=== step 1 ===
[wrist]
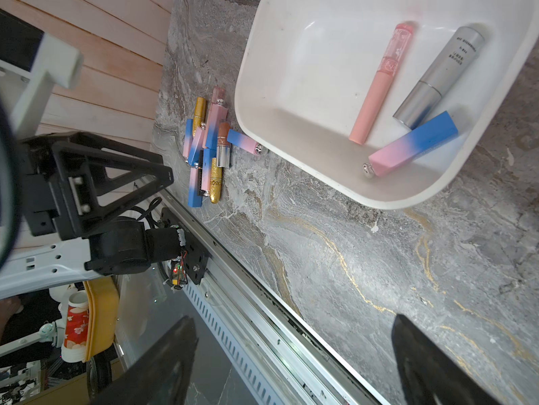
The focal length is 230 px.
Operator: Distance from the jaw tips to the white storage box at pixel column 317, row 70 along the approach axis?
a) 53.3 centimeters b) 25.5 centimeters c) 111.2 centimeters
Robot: b
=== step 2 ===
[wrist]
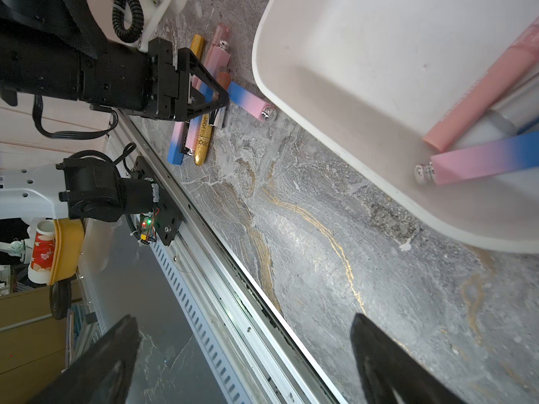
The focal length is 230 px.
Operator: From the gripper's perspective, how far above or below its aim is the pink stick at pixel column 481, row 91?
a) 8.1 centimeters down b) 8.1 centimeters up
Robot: b
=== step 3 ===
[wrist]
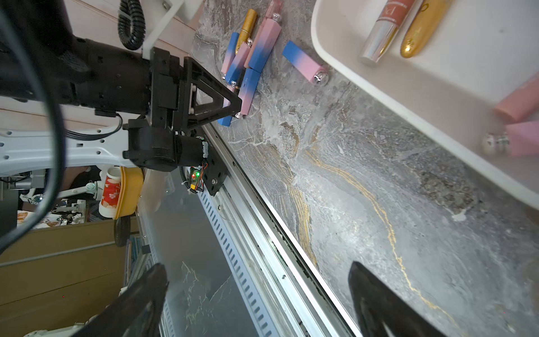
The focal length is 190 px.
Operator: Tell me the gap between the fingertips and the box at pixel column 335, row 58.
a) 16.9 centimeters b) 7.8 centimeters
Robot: a
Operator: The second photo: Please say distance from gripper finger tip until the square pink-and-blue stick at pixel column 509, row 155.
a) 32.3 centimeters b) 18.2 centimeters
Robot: b
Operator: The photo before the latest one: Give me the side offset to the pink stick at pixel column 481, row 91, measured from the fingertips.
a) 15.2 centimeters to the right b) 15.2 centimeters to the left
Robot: a
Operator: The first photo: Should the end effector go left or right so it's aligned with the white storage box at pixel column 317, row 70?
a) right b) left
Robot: a
